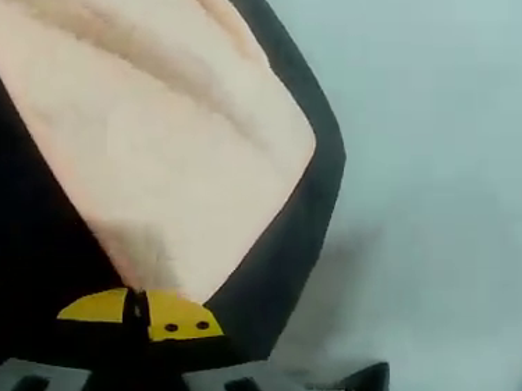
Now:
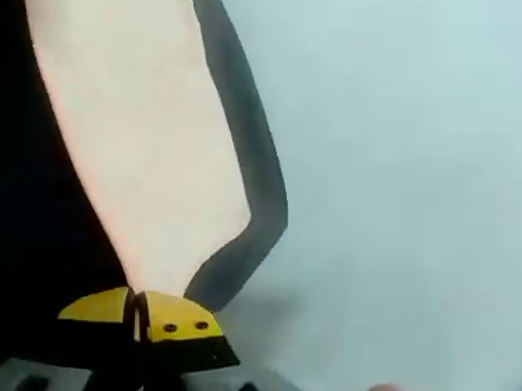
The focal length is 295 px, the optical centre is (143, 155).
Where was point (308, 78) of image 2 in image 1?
out of view
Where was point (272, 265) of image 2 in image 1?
[335, 207]
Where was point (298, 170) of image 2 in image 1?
[343, 94]
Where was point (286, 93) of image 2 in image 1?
[308, 11]
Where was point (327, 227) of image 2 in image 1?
[388, 153]
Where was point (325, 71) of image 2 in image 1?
out of view
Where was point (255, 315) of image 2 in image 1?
[326, 266]
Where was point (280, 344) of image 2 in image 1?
[357, 292]
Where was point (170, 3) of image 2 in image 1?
out of view
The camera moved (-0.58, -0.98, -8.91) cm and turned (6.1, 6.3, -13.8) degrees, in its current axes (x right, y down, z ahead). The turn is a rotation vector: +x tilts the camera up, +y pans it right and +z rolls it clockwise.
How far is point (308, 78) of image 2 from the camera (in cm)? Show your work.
Same point in image 1: out of view, so can't triangulate
Estimated depth ≈ 57.1 cm
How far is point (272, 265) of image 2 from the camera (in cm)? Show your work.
Same point in image 1: (335, 207)
Lens distortion: too large to triangulate
Estimated depth ≈ 65.5 cm
